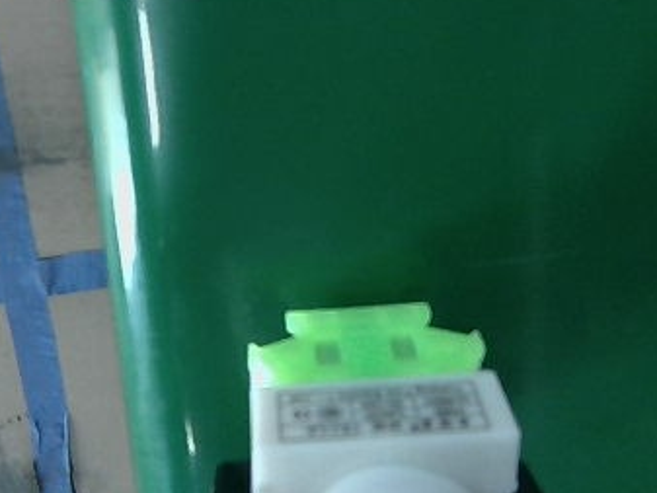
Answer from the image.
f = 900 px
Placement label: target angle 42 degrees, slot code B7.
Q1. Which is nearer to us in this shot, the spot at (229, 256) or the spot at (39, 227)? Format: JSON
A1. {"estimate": "spot at (229, 256)"}

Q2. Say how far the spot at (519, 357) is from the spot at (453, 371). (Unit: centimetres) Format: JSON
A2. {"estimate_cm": 2.8}

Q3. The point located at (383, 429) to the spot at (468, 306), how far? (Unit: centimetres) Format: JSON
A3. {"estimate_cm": 4.0}

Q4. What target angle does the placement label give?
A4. 42 degrees

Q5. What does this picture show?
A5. A white device with a bright green piece behind it sits in front of a glossy dark green surface, with strips of blue tape on a grayish-beige surface to the left.

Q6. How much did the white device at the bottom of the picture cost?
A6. The photo can't tell us its price.

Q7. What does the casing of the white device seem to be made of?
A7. It seems to be made of plastic.

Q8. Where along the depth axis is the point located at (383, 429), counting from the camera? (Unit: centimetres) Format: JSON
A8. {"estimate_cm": 12.9}

